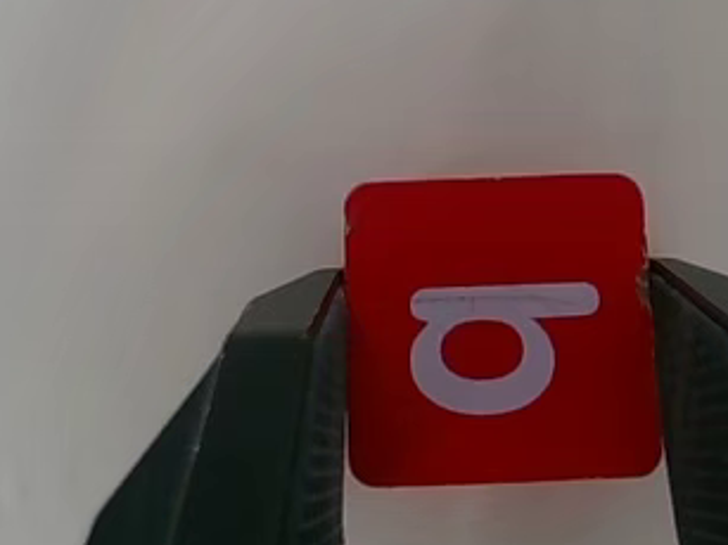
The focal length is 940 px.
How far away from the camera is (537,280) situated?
9.5 cm

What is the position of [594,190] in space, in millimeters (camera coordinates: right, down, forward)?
(24, -9, 96)

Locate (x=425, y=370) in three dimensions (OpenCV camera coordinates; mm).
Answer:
(6, 10, 95)

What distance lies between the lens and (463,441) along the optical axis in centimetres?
9.5

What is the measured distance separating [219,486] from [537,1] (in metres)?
0.071

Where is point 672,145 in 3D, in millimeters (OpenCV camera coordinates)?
(37, -15, 108)

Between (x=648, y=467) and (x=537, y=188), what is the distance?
0.031m

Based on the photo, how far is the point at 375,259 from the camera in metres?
0.098

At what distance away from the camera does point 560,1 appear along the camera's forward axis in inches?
4.30

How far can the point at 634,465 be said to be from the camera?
94 millimetres

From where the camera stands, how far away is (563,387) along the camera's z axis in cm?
9.4

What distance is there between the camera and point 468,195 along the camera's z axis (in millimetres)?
98

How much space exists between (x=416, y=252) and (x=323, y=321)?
0.058ft

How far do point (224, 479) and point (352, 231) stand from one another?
0.125 feet

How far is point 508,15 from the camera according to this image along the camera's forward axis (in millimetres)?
111

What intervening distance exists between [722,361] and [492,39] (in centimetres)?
5.4

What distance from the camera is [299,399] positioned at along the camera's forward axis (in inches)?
2.83
